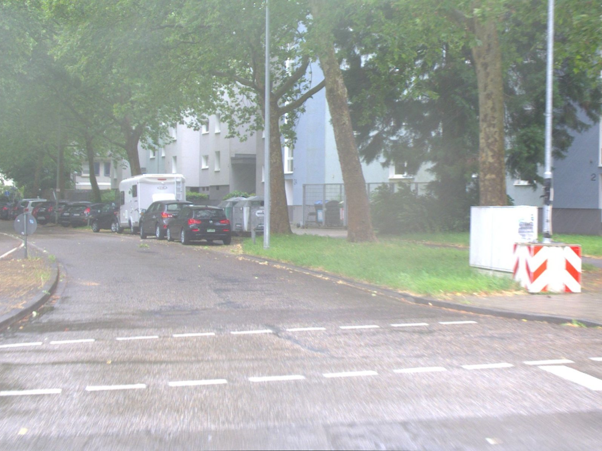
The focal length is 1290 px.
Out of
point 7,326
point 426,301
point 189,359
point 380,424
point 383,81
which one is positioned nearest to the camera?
point 380,424

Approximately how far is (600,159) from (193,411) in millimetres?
48729

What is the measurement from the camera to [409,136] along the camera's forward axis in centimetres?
5503

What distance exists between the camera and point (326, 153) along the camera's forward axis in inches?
2812

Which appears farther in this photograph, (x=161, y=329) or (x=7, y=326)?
(x=161, y=329)

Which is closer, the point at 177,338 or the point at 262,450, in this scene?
the point at 262,450

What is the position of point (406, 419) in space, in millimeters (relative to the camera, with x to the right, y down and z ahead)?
(739, 1355, 9051)

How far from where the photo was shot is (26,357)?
45.5ft

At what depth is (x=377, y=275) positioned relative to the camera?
23144 mm

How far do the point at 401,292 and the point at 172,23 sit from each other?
86.3ft

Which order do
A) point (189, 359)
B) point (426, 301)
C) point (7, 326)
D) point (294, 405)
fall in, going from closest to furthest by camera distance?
point (294, 405)
point (189, 359)
point (7, 326)
point (426, 301)

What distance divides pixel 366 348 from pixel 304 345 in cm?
76

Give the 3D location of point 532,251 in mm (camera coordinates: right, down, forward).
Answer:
(3623, 404, 20218)

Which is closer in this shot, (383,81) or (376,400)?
(376,400)

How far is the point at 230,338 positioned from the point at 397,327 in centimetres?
251

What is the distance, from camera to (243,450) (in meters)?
8.00

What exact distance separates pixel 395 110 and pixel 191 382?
34554 millimetres

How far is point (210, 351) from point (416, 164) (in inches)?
1656

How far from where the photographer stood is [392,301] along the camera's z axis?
63.6 ft

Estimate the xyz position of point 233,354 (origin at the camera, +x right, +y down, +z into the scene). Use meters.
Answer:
(-0.71, 1.35, 13.57)

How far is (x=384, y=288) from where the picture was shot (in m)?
22.0

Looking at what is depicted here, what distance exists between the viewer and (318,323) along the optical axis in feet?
54.0

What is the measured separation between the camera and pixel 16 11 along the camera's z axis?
6070 cm
